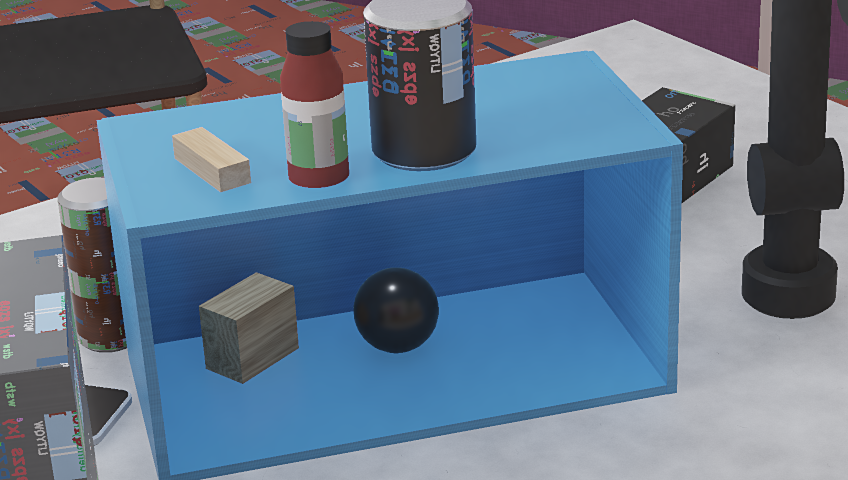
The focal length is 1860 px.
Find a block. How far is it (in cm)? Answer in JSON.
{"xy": [249, 327], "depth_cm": 141.1}
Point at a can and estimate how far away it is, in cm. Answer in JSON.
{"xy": [420, 82], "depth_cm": 124.9}
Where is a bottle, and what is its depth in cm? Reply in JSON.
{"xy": [313, 108], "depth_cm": 124.1}
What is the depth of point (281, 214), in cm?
124.9
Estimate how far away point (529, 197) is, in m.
1.51
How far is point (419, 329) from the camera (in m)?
1.42
